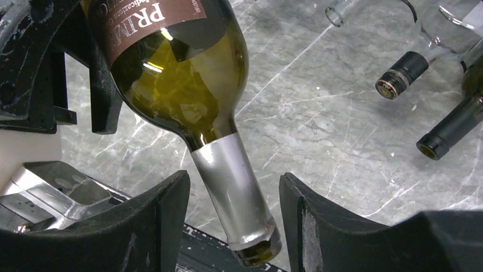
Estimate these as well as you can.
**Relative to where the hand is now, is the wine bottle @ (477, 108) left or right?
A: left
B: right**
B

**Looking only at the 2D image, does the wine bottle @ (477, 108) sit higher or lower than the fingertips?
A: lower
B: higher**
B

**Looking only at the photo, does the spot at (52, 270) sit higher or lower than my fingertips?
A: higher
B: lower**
B

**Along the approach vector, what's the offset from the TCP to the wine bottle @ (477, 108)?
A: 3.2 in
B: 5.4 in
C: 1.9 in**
B

